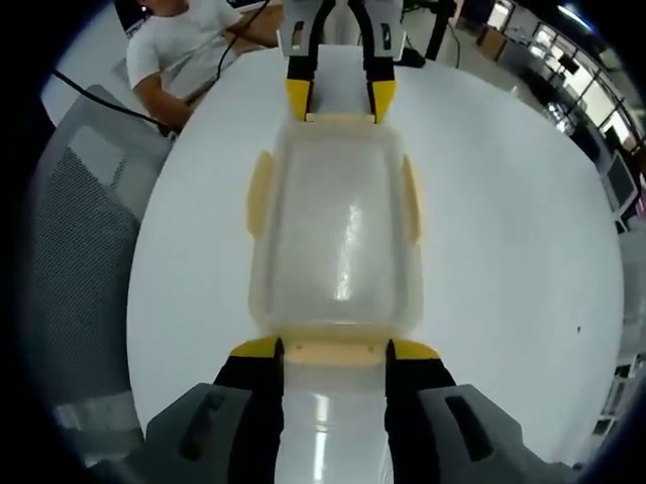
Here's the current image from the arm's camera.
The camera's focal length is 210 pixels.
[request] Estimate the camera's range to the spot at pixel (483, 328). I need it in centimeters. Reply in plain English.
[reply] The distance between the lens and the spot at pixel (483, 328) is 14.1 centimeters.
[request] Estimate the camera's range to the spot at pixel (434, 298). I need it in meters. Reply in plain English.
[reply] From where the picture was taken, the spot at pixel (434, 298) is about 0.149 meters away.
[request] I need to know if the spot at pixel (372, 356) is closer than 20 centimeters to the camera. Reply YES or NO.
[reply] YES.
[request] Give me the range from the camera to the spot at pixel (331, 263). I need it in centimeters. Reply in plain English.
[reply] The spot at pixel (331, 263) has a depth from the camera of 15.1 centimeters.
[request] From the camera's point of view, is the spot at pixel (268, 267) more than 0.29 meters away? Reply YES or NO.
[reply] NO.
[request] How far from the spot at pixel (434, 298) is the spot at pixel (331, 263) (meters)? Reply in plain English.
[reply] The Euclidean distance from the spot at pixel (331, 263) to the spot at pixel (434, 298) measures 0.085 meters.
